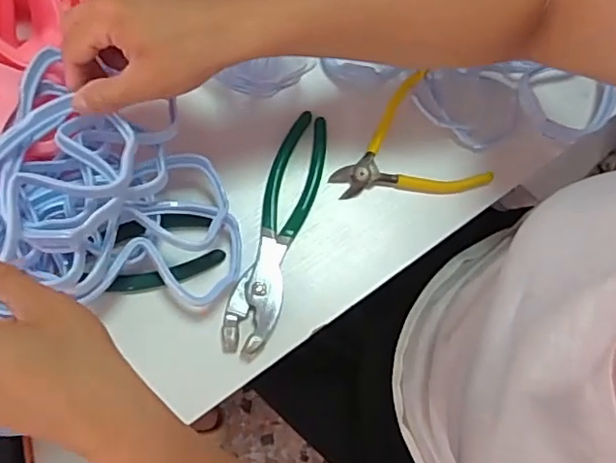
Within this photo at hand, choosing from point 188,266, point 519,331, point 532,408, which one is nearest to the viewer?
point 532,408

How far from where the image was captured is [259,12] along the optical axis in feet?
1.13

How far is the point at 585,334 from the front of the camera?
27.3cm

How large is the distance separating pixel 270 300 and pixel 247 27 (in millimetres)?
204

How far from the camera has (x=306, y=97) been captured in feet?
1.61

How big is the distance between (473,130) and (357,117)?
97 mm

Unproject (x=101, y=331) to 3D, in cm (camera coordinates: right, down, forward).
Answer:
(-10.7, 5.2, 29.2)

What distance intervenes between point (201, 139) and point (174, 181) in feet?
0.14

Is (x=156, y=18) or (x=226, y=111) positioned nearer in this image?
(x=156, y=18)

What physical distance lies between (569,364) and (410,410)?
0.832 feet

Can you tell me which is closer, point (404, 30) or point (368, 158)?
point (404, 30)

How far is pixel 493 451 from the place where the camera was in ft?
1.00

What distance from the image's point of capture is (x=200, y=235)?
0.46 m

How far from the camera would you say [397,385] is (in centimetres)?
53.7

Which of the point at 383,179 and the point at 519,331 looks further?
the point at 383,179

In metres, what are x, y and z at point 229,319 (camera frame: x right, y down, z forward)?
(-0.060, 0.067, 0.442)

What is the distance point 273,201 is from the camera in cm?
46.7

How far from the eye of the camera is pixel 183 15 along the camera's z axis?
0.34 metres

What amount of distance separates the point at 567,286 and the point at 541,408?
61mm

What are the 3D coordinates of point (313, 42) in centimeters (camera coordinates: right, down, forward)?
(0.3, -11.8, 36.1)

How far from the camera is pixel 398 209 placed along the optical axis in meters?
0.48

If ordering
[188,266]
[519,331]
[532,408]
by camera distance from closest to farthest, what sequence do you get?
1. [532,408]
2. [519,331]
3. [188,266]

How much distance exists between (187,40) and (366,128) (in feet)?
0.66
